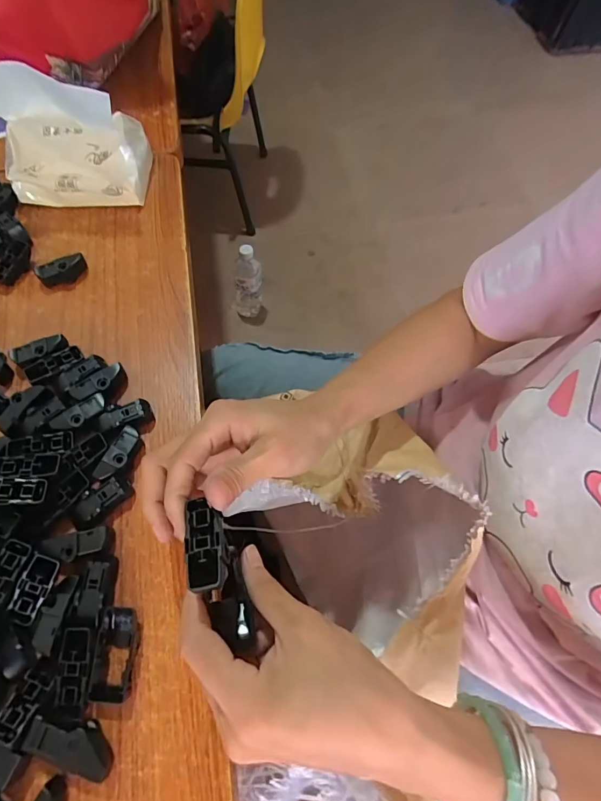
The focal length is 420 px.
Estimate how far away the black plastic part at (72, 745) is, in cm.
23.7
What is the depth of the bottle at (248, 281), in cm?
106.0
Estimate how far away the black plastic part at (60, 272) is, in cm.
40.9
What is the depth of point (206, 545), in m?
0.20
